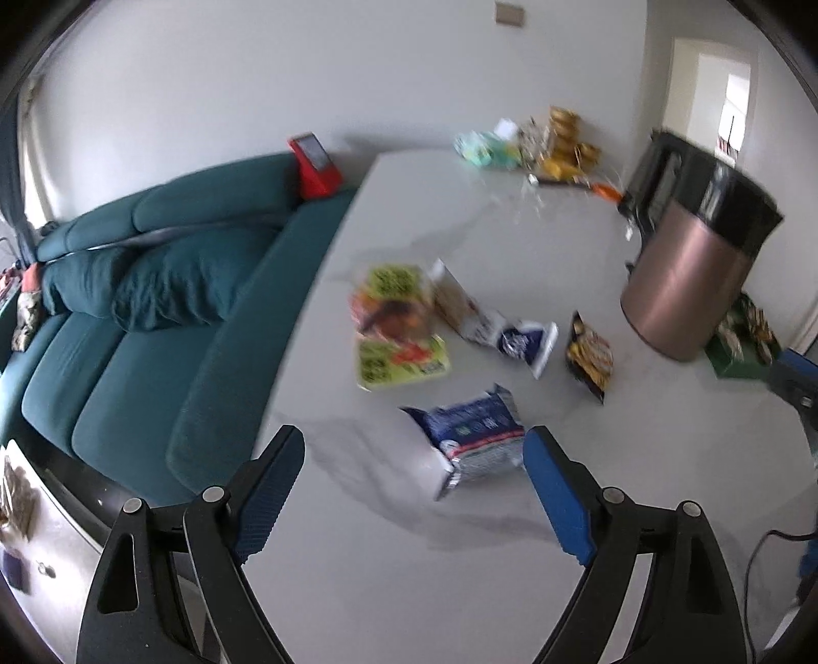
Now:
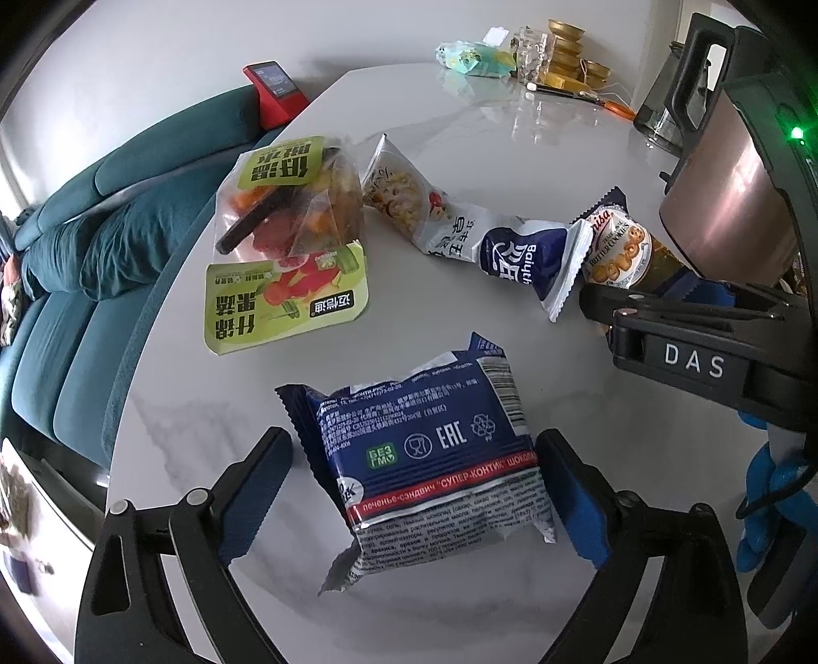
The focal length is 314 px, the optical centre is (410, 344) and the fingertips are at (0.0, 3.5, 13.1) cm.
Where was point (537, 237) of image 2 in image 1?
[528, 333]
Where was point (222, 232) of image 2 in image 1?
[359, 322]
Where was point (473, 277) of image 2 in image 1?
[492, 353]
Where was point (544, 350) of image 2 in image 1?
[531, 392]
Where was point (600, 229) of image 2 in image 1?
[562, 329]
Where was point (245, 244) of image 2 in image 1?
[376, 331]
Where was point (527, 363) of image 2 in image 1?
[522, 398]
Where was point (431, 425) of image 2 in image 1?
[483, 420]
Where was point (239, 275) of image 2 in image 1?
[374, 347]
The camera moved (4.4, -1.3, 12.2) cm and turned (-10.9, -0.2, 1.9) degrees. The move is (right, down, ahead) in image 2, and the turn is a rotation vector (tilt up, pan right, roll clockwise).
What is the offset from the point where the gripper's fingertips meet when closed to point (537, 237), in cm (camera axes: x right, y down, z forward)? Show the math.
In image 1: (528, 333)
Lens distortion: too large to triangulate
Estimated depth ≈ 13.1 cm
Right of the camera ≈ 5.9 cm
Down from the camera ≈ -4.9 cm
Offset = (right, down, depth) - fingertips = (5.9, -4.9, 13.1) - (0.0, 3.5, 13.1) = (5.9, -8.4, 0.0) cm
Between the fingers? no
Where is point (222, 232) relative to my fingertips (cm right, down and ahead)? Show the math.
In image 1: (359, 322)
Lens distortion: too large to triangulate
Estimated depth ≈ 11.5 cm
Right of the camera ≈ -8.4 cm
Down from the camera ≈ -5.0 cm
Offset = (right, down, depth) - fingertips = (-8.4, -5.0, 11.5) - (0.0, 3.5, 13.1) = (-8.4, -8.5, -1.6) cm
Between the fingers? no
